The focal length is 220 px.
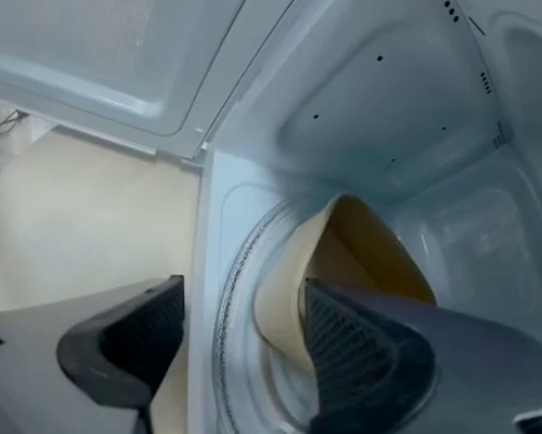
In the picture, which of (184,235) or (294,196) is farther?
(294,196)

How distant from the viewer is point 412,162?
236 millimetres

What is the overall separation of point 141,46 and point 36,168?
0.133 metres

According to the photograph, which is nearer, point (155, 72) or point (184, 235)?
point (155, 72)

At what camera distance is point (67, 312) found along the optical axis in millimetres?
118

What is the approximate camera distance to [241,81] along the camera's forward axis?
0.120 meters

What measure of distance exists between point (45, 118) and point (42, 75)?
0.044 metres

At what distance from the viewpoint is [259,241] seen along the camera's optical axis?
17.5 centimetres

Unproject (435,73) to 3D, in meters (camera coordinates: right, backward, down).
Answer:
(0.125, -0.126, -0.097)

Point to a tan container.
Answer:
[358, 248]

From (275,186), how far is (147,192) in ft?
0.374

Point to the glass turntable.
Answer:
(241,382)

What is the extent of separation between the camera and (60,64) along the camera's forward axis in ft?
0.296

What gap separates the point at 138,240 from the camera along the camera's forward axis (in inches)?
6.45

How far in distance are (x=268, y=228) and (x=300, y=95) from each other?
104 mm

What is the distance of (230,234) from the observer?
16.1 cm

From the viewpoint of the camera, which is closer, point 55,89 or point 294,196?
point 55,89

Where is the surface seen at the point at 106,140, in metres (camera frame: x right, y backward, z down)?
(-0.147, -0.160, -0.063)

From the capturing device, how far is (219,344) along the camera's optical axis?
0.449 feet
